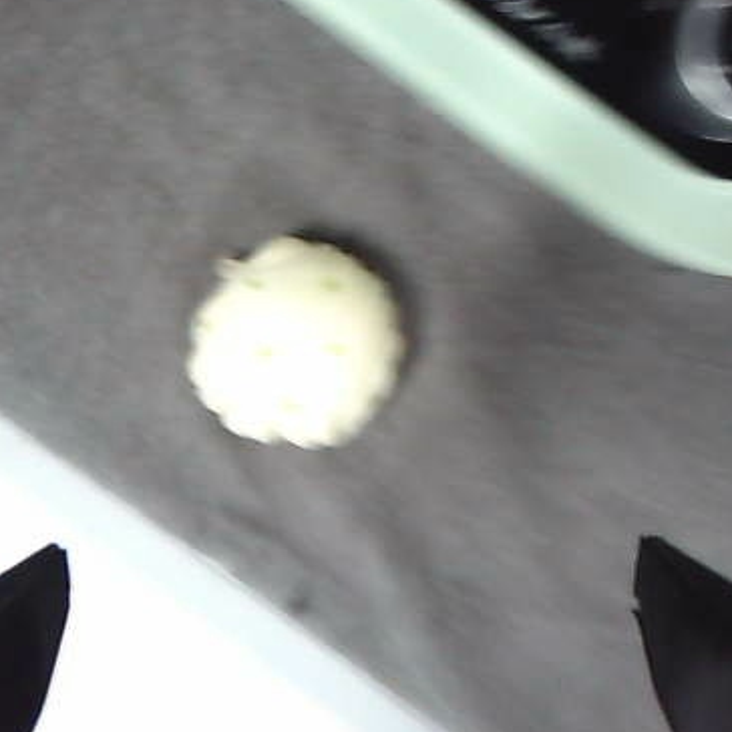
Measured at the fingertips, my distance to the flecked bun at x=294, y=340 is 0.11 m.
